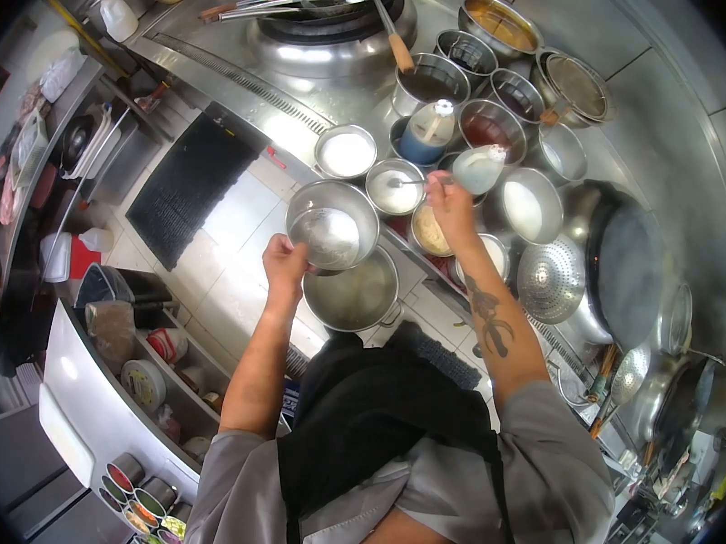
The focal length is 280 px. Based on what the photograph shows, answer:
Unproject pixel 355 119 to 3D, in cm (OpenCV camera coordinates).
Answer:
(-1.9, -41.5, 67.5)

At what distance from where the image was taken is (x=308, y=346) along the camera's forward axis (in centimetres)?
138.2

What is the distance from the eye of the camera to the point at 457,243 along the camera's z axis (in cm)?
42.5

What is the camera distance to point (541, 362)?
0.351 metres

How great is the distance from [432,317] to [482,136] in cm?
98.7

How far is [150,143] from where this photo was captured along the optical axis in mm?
1169

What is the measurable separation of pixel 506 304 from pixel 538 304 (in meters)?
0.400

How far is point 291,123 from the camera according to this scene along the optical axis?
0.609 m

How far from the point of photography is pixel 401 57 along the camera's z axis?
0.400 m

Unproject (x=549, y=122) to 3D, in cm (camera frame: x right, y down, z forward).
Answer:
(39.4, -31.9, 42.9)

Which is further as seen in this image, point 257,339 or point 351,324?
point 351,324

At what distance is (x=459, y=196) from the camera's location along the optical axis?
41.3 cm

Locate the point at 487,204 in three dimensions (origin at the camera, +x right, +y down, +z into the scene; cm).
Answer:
(30.5, -16.5, 62.2)

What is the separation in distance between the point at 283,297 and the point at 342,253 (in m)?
0.230

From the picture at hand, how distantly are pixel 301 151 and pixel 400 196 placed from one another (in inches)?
11.06

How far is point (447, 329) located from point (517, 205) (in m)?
0.925

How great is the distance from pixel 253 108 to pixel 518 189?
2.262ft

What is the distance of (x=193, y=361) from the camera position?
3.510ft

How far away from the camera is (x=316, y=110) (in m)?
0.663
